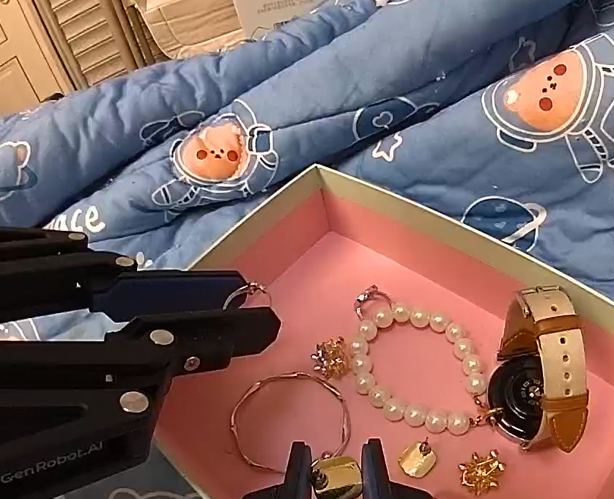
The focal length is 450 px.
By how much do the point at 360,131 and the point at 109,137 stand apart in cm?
16.3

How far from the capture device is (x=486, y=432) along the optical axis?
0.166 m

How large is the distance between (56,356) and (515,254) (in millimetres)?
166

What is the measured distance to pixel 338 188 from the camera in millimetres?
236

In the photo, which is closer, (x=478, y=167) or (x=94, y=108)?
(x=478, y=167)

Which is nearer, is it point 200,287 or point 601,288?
point 200,287

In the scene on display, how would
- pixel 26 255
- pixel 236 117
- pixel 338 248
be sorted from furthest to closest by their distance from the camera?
1. pixel 236 117
2. pixel 338 248
3. pixel 26 255

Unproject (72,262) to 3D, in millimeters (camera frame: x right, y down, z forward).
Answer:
(-81, 1, 142)

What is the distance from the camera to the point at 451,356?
0.640 feet

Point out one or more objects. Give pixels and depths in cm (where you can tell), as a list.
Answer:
- pearl bracelet (413,372)
- watch (541,383)
- small gold earring (338,480): 10.7 cm

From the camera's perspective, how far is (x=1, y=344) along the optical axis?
0.090 m

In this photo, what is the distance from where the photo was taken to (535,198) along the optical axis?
22.2cm

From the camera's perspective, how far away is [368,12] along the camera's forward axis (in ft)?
0.980

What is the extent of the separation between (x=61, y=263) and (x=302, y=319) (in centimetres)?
12.5

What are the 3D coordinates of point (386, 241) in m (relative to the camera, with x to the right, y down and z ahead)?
(0.041, -0.005, 0.234)

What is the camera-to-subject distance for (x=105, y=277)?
0.147 m

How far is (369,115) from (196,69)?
128 millimetres

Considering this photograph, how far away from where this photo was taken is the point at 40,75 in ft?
5.494
